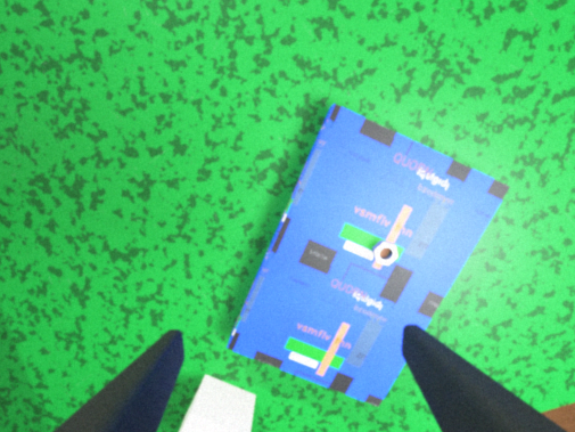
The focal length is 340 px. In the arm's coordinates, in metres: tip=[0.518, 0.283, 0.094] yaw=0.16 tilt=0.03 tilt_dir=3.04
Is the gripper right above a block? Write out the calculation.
Block: pixel (213, 429)
Spot straight below the gripper: (292, 256)
Gap right in the picture ≈ -0.067 m
Gap up in the picture ≈ -0.141 m
Picture right, in the arm's axes = (cos(yaw), sin(yaw)) = (cos(0.16), sin(0.16)) = (0.987, 0.159)
Picture up, in the arm's axes = (-sin(yaw), cos(yaw)) = (-0.159, 0.987)
Move = gap right * picture right + gap up * picture up = -0.067 * (0.987, 0.159) + (-0.141) * (-0.159, 0.987) = (-0.044, -0.150) m
Target = tip + move = (0.518, 0.283) + (-0.044, -0.150) = (0.474, 0.133) m
Distance to move = sqrt((-0.044)^2 + (-0.150)^2) = 0.156 m
Lined up (within 0.02 m)? 0.156 >= 0.02, so no
